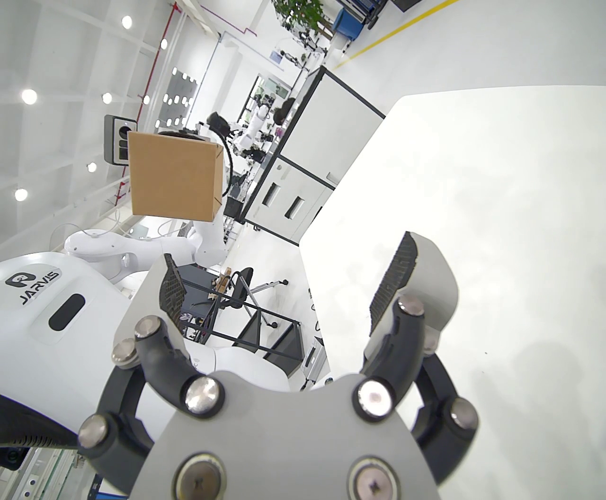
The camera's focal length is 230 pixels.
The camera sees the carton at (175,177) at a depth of 0.22 metres.
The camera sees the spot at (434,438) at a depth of 0.06 metres.
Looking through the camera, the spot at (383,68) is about 2.22 metres away.
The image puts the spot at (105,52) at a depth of 4.39 metres.
